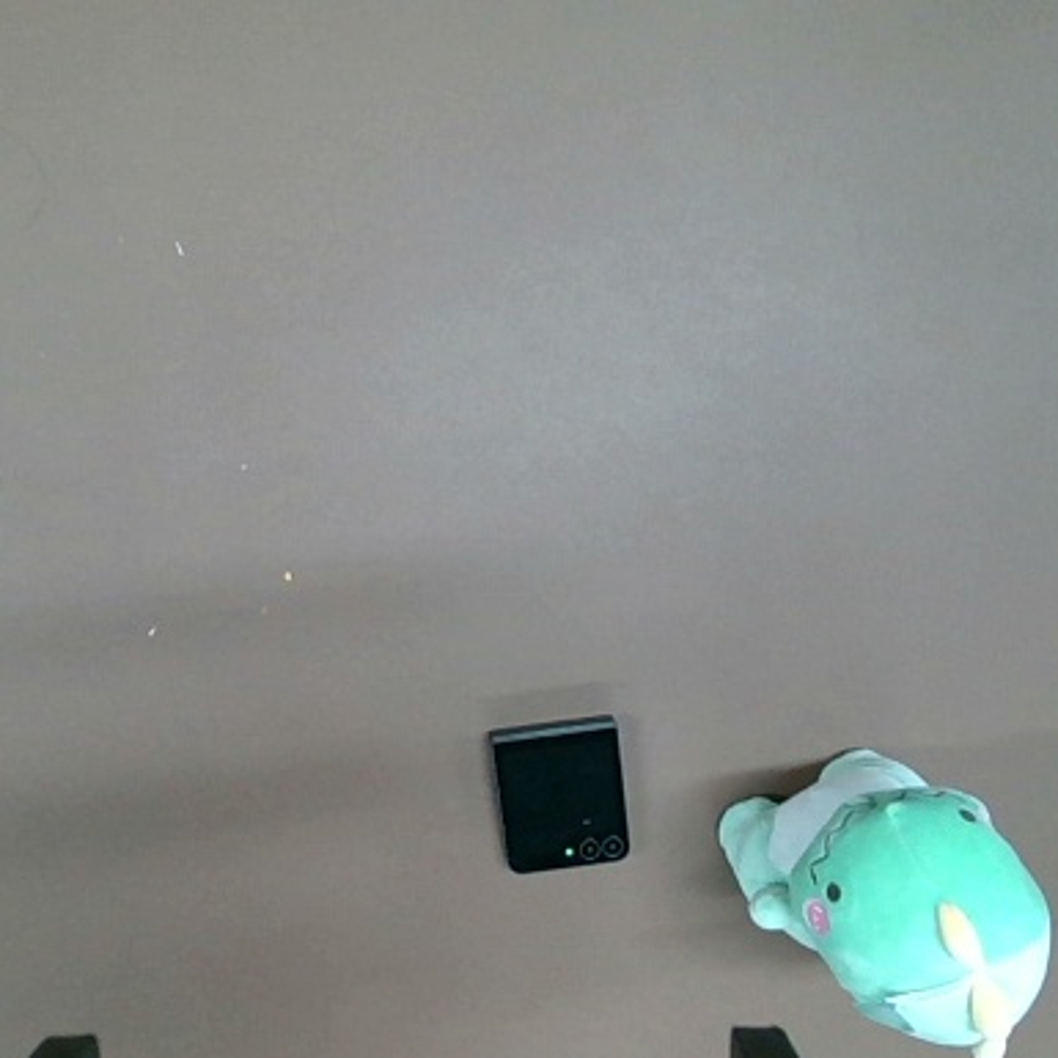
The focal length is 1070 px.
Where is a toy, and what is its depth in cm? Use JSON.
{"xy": [886, 872], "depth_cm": 44.8}
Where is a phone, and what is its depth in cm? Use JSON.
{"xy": [556, 770], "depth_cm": 59.5}
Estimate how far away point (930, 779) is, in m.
0.61
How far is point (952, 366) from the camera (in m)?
0.57
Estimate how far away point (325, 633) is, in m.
0.59
